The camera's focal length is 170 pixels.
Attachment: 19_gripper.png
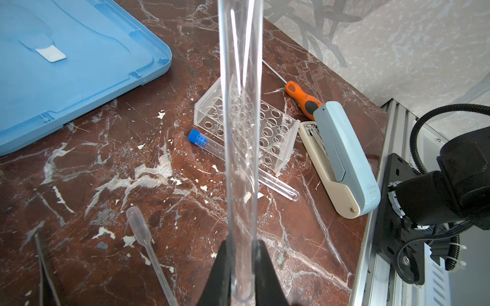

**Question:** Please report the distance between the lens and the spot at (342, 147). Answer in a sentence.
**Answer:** By my estimate, the spot at (342, 147) is 0.227 meters from the camera.

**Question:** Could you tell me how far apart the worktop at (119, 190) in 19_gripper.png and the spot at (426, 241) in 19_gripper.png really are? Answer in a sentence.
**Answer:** A string stretched from the worktop at (119, 190) in 19_gripper.png to the spot at (426, 241) in 19_gripper.png would measure 0.428 meters.

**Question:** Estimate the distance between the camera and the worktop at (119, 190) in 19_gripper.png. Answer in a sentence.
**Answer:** Relative to the camera, the worktop at (119, 190) in 19_gripper.png sits at a depth of 0.176 meters.

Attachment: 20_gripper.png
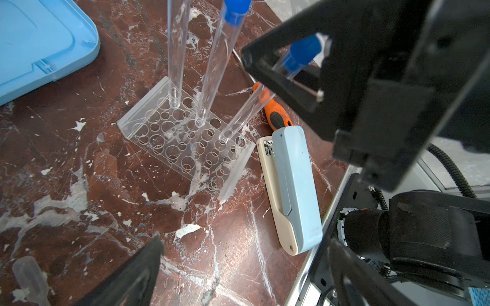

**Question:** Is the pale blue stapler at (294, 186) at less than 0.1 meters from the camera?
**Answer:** No

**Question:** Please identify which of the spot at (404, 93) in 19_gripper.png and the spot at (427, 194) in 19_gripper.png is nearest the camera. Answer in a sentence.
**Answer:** Looking at the spot at (404, 93) in 19_gripper.png and the spot at (427, 194) in 19_gripper.png, the camera sits closer to the spot at (427, 194) in 19_gripper.png.

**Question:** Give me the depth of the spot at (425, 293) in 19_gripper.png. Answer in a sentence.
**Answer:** The picture puts the spot at (425, 293) in 19_gripper.png at a depth of 0.224 meters.

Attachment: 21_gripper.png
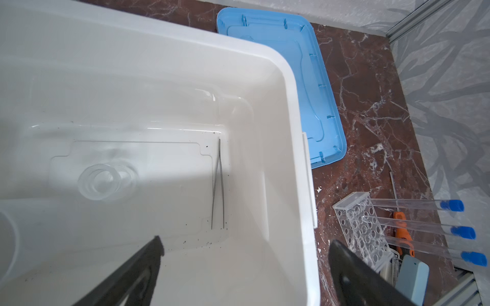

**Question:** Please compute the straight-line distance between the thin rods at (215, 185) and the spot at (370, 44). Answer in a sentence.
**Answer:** The Euclidean distance from the thin rods at (215, 185) to the spot at (370, 44) measures 0.610 meters.

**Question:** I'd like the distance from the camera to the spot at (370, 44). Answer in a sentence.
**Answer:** Looking through the camera, the spot at (370, 44) is about 0.523 meters away.

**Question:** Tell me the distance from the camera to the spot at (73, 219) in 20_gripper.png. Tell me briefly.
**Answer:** The depth of the spot at (73, 219) in 20_gripper.png is 0.164 meters.

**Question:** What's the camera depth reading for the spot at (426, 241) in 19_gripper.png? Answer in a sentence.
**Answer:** The picture puts the spot at (426, 241) in 19_gripper.png at a depth of 0.264 meters.

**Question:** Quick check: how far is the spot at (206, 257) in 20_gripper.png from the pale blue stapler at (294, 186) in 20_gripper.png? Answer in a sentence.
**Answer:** The estimated distance from the pale blue stapler at (294, 186) in 20_gripper.png to the spot at (206, 257) in 20_gripper.png is 0.128 meters.

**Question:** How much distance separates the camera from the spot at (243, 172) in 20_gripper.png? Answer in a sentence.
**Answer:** Looking through the camera, the spot at (243, 172) in 20_gripper.png is about 0.245 meters away.

